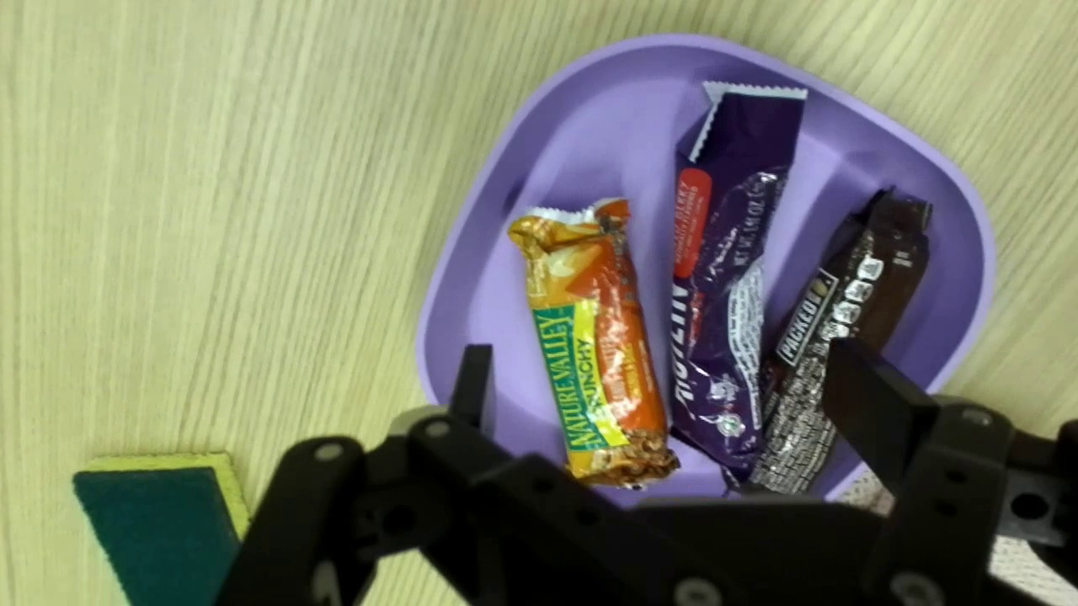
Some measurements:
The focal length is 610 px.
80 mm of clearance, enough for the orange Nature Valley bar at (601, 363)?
Yes
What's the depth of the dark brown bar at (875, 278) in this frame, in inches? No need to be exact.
Its depth is about 8 in.
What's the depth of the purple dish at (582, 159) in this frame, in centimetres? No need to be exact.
Close to 23 cm.
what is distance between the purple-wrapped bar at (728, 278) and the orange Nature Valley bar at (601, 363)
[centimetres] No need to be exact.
It comes to 6 cm.
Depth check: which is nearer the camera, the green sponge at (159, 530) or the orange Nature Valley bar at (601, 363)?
The orange Nature Valley bar, by the look of it.
